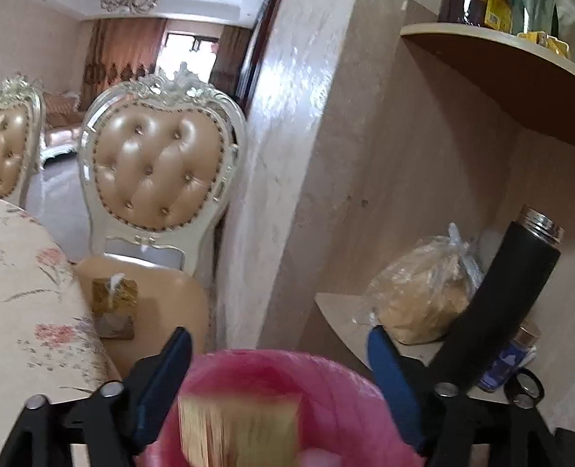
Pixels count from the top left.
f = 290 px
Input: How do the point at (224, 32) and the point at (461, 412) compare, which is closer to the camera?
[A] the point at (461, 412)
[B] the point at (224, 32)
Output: A
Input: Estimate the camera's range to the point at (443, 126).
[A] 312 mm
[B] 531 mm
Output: A
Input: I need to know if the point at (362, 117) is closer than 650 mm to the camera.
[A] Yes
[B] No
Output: A
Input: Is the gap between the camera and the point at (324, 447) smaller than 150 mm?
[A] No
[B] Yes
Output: A
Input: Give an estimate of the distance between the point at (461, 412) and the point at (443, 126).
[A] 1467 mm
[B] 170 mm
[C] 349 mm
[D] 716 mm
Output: C
